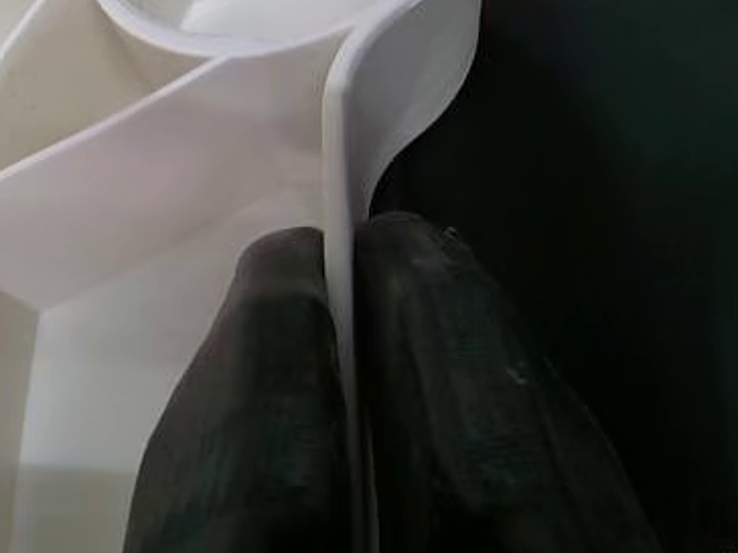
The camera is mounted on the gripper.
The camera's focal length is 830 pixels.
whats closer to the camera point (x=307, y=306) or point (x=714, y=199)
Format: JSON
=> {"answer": "point (x=307, y=306)"}
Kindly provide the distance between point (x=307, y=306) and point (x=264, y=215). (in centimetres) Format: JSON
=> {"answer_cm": 4.9}
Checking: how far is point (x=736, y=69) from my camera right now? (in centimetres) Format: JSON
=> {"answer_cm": 11.5}
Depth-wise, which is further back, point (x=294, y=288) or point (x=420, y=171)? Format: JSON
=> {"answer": "point (x=420, y=171)"}
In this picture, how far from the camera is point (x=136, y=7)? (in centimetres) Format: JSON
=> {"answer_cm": 10.8}
